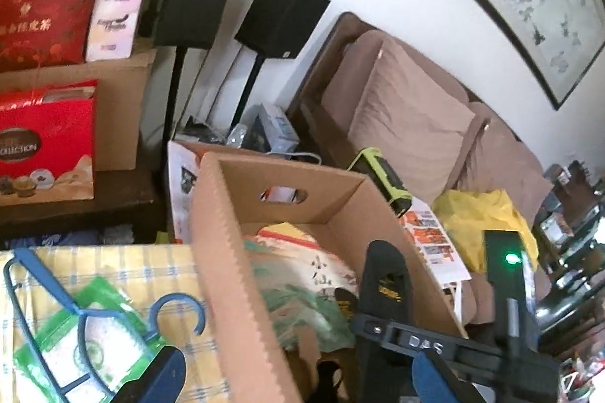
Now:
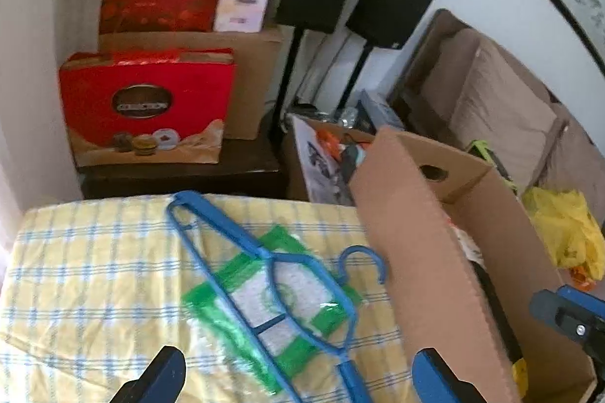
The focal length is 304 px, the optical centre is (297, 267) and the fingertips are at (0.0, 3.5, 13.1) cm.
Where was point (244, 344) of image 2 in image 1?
out of view
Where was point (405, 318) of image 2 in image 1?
[230, 370]
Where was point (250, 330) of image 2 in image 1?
[58, 390]
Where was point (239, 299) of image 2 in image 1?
[54, 358]
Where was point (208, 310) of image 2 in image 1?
[31, 368]
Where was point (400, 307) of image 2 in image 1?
[226, 357]
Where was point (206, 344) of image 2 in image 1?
[33, 400]
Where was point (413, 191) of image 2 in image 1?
[218, 230]
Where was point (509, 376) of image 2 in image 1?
out of view
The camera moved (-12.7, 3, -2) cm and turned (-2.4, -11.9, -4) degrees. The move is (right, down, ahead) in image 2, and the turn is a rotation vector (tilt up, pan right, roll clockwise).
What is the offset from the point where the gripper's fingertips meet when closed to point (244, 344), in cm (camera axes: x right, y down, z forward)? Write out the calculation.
Match in image 1: out of view, so can't triangulate
Depth ≈ 24.8 cm
Right of the camera ≈ -4.5 cm
Down from the camera ≈ 6.5 cm
From the fingertips = (right, down, depth) − fingertips = (-4.5, 6.5, 24.8) − (0.0, 3.5, 13.1) = (-4.5, 3.0, 11.7) cm
Would the fingertips close on that exact spot? no
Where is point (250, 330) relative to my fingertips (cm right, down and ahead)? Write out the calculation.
Match in image 1: (58, 390)
Lens distortion: too large to triangulate
Depth ≈ 24.0 cm
Right of the camera ≈ -3.8 cm
Down from the camera ≈ 5.1 cm
From the fingertips = (right, down, depth) − fingertips = (-3.8, 5.1, 24.0) − (0.0, 3.5, 13.1) = (-3.8, 1.6, 10.9) cm
Would the fingertips close on that exact spot? no
